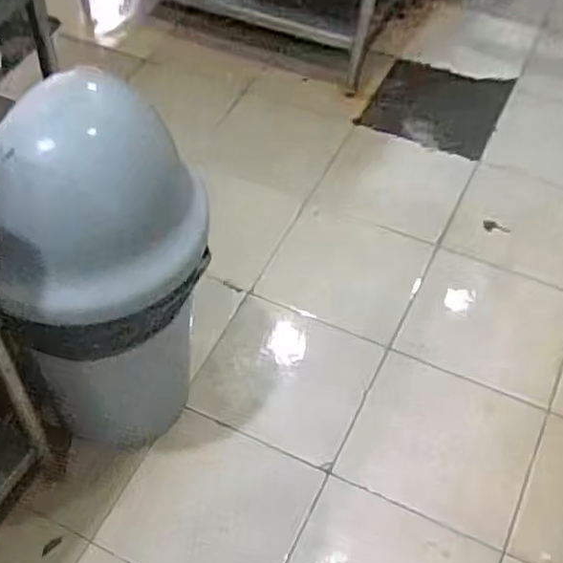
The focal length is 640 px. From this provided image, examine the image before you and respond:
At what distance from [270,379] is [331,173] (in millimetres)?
968

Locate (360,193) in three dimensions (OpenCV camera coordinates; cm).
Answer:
(25.1, -27.4, 235.8)

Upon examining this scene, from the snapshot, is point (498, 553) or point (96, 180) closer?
point (96, 180)

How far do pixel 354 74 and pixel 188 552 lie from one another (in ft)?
6.62

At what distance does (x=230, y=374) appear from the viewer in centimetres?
169.0

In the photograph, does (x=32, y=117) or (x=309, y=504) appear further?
(x=309, y=504)

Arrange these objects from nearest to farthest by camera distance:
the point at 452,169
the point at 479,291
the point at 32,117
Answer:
the point at 32,117 < the point at 479,291 < the point at 452,169

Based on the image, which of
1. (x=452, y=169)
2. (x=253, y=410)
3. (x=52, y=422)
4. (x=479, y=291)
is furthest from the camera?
(x=452, y=169)

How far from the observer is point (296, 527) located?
4.725 ft

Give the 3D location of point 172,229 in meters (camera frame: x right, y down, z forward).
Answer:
(-0.187, -0.081, 1.108)

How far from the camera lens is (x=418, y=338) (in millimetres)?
1907

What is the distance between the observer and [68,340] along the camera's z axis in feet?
3.47

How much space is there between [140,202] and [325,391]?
0.84m

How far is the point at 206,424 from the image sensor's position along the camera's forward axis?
5.192 ft

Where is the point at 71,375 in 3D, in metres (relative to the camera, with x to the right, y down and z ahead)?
(-0.484, 0.213, 1.424)

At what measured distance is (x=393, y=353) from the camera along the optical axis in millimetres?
1860

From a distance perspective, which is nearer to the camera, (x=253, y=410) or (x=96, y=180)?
(x=96, y=180)

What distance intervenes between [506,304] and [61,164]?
139.2 centimetres

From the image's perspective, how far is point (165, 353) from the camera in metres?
1.59

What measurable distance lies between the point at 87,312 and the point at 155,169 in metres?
0.25

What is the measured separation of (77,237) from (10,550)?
767mm

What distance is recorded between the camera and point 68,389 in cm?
142.0

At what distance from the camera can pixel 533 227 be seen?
216.6 centimetres
